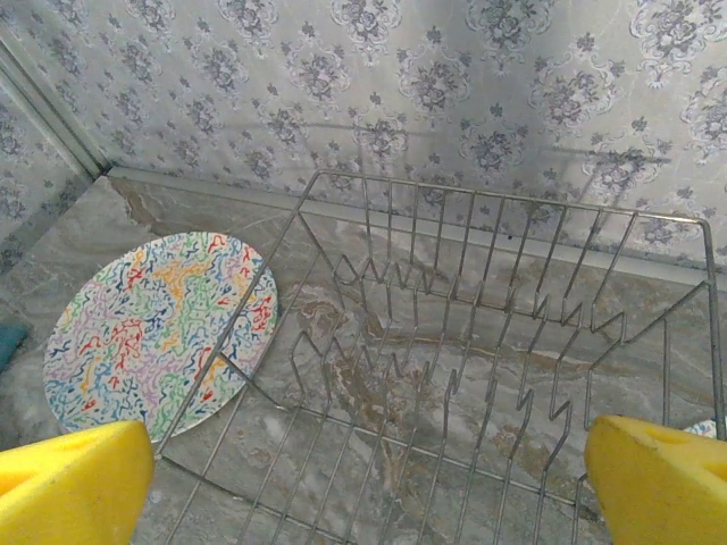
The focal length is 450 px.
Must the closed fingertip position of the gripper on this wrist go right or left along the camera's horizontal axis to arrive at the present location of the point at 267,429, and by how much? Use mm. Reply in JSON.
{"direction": "left", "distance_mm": 90}

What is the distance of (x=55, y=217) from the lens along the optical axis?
67.3 centimetres

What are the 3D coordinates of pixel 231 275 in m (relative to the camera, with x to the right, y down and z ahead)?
(-0.154, 0.003, 0.509)

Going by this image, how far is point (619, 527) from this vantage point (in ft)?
0.277

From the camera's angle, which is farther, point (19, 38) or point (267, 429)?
point (19, 38)

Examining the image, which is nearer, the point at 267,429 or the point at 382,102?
the point at 267,429

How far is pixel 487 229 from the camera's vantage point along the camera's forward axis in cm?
51.1

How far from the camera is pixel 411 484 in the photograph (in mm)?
360

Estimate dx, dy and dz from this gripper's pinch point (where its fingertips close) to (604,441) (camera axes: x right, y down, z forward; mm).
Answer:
(47, -2, -5)

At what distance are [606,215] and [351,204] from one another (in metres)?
0.291

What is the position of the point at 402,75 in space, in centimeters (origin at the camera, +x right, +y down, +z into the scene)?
(3.4, -18.0, 40.3)

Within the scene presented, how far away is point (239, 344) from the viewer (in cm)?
45.6

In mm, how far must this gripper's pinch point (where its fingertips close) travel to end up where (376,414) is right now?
318

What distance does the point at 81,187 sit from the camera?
0.701 meters

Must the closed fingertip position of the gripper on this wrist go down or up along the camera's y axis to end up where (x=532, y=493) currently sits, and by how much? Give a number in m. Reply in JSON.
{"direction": "down", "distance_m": 0.138}

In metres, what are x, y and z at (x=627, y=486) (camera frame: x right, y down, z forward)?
(0.049, 0.040, 0.081)

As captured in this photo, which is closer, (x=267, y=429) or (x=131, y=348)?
(x=267, y=429)

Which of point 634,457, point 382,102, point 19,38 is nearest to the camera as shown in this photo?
point 634,457

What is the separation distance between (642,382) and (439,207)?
269 mm

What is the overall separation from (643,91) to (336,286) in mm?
323

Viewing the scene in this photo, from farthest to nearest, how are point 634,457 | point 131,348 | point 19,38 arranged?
1. point 19,38
2. point 131,348
3. point 634,457

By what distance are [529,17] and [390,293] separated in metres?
0.274

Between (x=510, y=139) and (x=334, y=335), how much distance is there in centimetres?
25.4

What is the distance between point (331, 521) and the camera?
0.352 meters

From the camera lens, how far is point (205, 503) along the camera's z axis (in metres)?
0.373

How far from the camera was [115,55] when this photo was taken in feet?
1.661

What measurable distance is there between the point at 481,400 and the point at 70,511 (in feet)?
1.193
